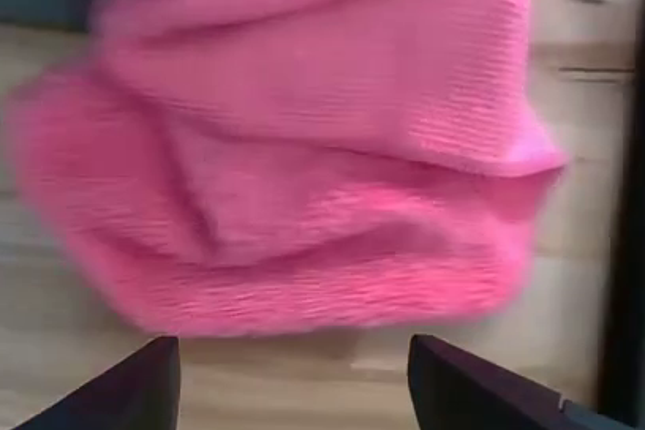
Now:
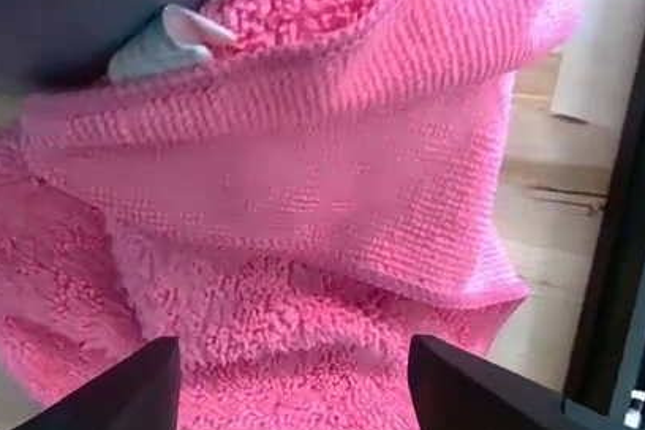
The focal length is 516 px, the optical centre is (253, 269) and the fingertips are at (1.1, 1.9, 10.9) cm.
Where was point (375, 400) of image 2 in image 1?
[434, 278]
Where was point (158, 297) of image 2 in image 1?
[223, 194]
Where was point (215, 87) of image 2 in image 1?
out of view
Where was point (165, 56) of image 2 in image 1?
out of view
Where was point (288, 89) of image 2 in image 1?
out of view
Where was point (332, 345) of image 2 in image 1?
[387, 226]
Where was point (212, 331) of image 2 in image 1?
[274, 221]
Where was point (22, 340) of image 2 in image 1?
[105, 251]
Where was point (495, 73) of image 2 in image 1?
out of view
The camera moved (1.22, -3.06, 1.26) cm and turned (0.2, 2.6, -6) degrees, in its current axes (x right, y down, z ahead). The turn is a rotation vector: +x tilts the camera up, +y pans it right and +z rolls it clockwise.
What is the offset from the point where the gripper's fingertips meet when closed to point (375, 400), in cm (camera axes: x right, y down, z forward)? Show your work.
Same point in image 1: (434, 278)
Lens distortion: small
Corrected for the turn = (434, 278) rotated by (-0.2, -2.6, 6) degrees = (406, 297)
Disparity in y = 297 - 400 = -103 px
Pixels from centre = 297 - 269 = 28 px
Depth = (focal length × move down - pixels from centre × move ahead) / disparity = (516 × (-3.06) - 28 × 1.26) / (-103) = (-1578.96 - 35.28) / (-103) = -1614.24 / (-103) = 15.7 cm
Right of the camera = (x - centre x) × depth / focal length = (375 - 253) × 15.7 / 516 = 3.7 cm
Down from the camera = (y - centre y) × depth / focal length = (400 - 269) × 15.7 / 516 = 4.0 cm
Offset = (right, down, depth) - fingertips = (3.7, 4.0, 15.7) - (1.1, 1.9, 10.9) = (2.6, 2.1, 4.8) cm
Between the fingers? no
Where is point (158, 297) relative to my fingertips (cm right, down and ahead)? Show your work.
Same point in image 1: (223, 194)
Lens distortion: small
Corrected for the turn = (223, 194) rotated by (-0.2, -2.6, 6) degrees = (207, 192)
Disparity in y = 192 - 297 = -105 px
Pixels from centre = 192 - 269 = -77 px
Depth = (focal length × move down - pixels from centre × move ahead) / disparity = (516 × (-3.06) - (-77) × 1.26) / (-105) = (-1578.96 - (-97.02)) / (-105) = -1481.94 / (-105) = 14.1 cm
Right of the camera = (x - centre x) × depth / focal length = (158 - 253) × 14.1 / 516 = -2.6 cm
Down from the camera = (y - centre y) × depth / focal length = (297 - 269) × 14.1 / 516 = 0.8 cm
Offset = (right, down, depth) - fingertips = (-2.6, 0.8, 14.1) - (1.1, 1.9, 10.9) = (-3.7, -1.1, 3.2) cm
Between the fingers? no
